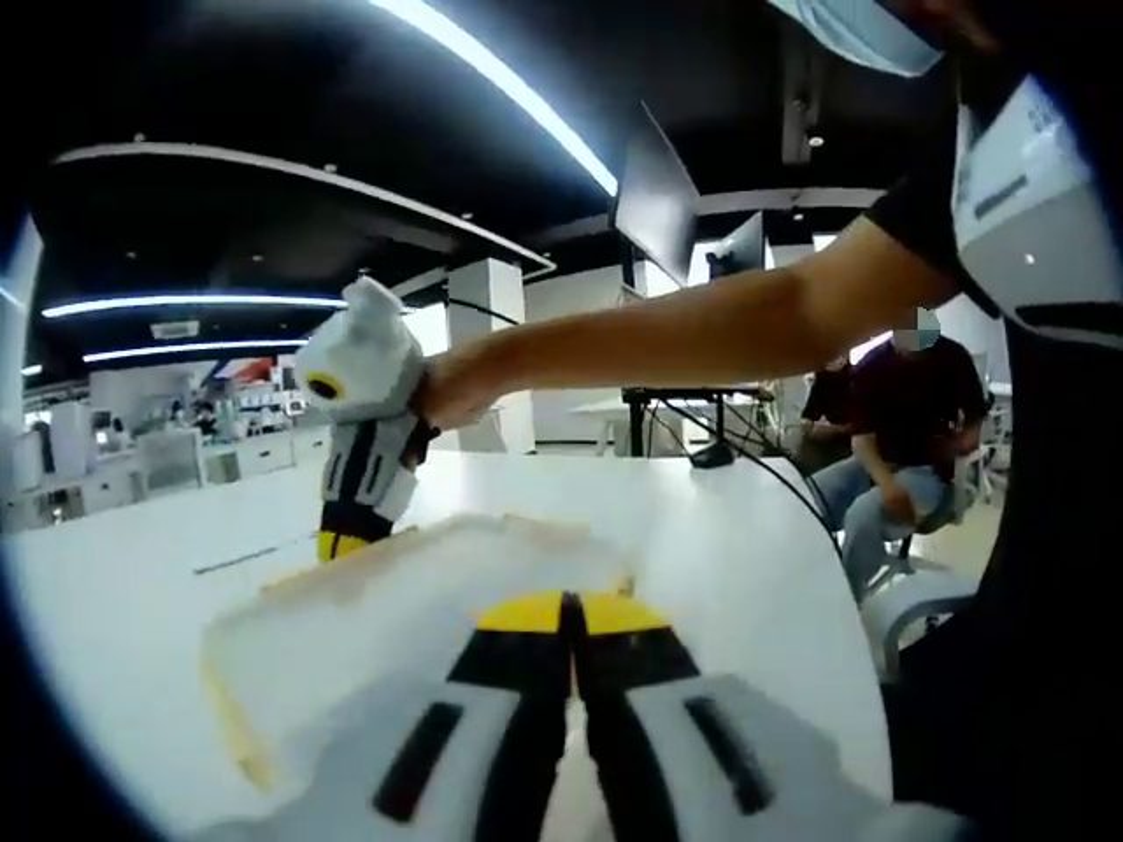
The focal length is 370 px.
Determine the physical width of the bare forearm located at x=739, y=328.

About 6.3cm.

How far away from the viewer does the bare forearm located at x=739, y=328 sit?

About 22.8cm.

